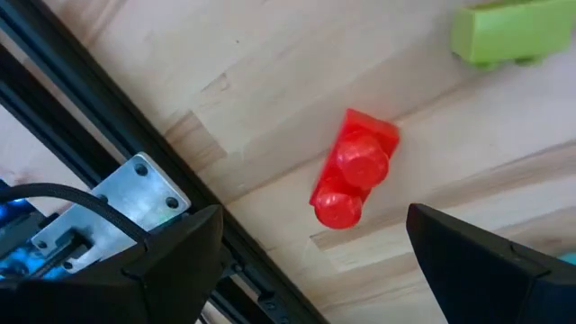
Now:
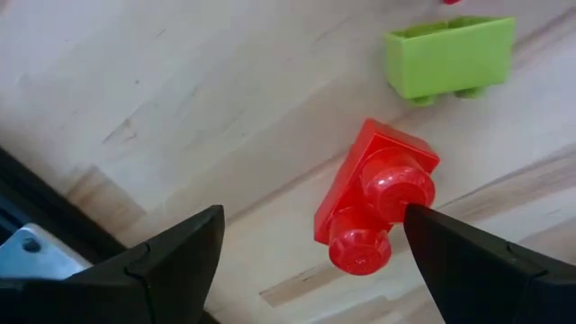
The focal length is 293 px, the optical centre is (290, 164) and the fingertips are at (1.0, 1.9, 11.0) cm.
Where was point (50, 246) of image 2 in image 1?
[155, 171]
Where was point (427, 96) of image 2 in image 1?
[490, 63]
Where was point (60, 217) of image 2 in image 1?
[160, 151]
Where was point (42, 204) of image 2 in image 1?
[149, 140]
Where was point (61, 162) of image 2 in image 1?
[165, 106]
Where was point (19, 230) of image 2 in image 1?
[134, 156]
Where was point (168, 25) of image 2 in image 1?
out of view
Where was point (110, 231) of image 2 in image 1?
[193, 169]
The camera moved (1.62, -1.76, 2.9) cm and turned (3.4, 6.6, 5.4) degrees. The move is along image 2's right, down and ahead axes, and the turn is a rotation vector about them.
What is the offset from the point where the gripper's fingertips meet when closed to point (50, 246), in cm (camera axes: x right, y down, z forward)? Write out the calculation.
Same point in image 1: (155, 171)
Lens distortion: small
With the camera's turn undone = (155, 171) rotated by (-3.4, -6.6, -5.4) degrees = (113, 205)
Parallax in x = 113 − 50 = 63 px
Pixels from centre = 113 − 290 = -177 px
Depth = (focal length × move right − pixels from centre × move ahead) ÷ parallax = (293 × 1.62 − (-177) × 2.9) ÷ 63 = (474.66 − (-513.3)) ÷ 63 = 987.96 ÷ 63 = 15.7 cm
Right of the camera ≈ -13.1 cm
Down from the camera ≈ 4.5 cm
Offset = (right, down, depth) − fingertips = (-13.1, 4.5, 15.7) − (1.0, 1.9, 11.0) = (-14.1, 2.6, 4.7) cm
Would closing now pinch that exact spot? no
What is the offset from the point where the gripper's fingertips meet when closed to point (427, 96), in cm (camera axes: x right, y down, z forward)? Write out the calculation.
Same point in image 1: (490, 63)
Lens distortion: small, but there's too little parallax to triangulate reliably
Estimated depth ≈ 9.7 cm
Right of the camera = (x − centre x) × depth ÷ focal length = (427 − 290) × 9.7 ÷ 293 = 4.5 cm
Down from the camera = (y − centre y) × depth ÷ focal length = (96 − 164) × 9.7 ÷ 293 = -2.3 cm
Offset = (right, down, depth) − fingertips = (4.5, -2.3, 9.7) − (1.0, 1.9, 11.0) = (3.5, -4.2, -1.3) cm
Would closing now pinch that exact spot? no
